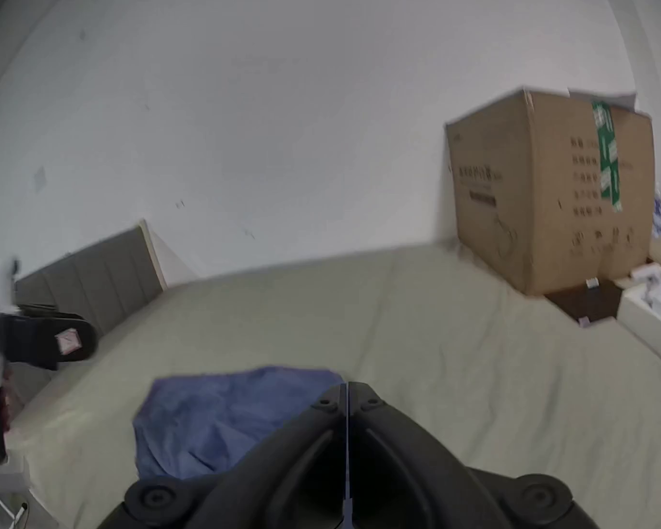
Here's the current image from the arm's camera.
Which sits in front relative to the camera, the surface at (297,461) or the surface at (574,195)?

It looks like the surface at (297,461) is nearer.

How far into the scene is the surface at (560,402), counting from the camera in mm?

The camera is 274 mm from the surface at (560,402).

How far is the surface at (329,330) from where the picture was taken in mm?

Its depth is about 622 mm.

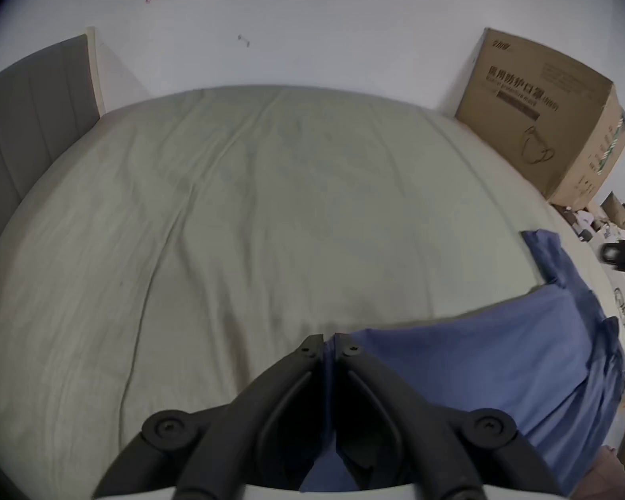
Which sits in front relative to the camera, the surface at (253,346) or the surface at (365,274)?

It looks like the surface at (253,346) is nearer.

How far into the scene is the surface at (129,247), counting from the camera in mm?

The camera is 192 mm from the surface at (129,247).

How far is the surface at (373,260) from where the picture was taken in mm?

Its depth is about 215 mm.

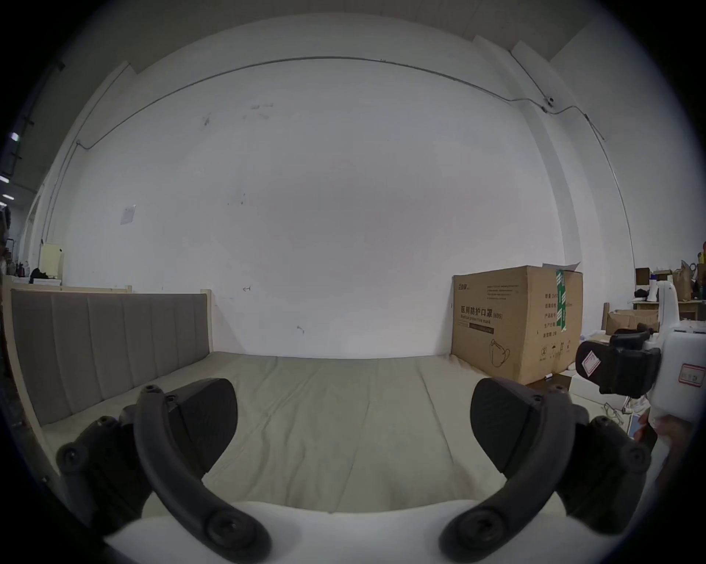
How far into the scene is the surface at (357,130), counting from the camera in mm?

The camera is 1233 mm from the surface at (357,130).

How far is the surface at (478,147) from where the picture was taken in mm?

Its depth is about 1310 mm.

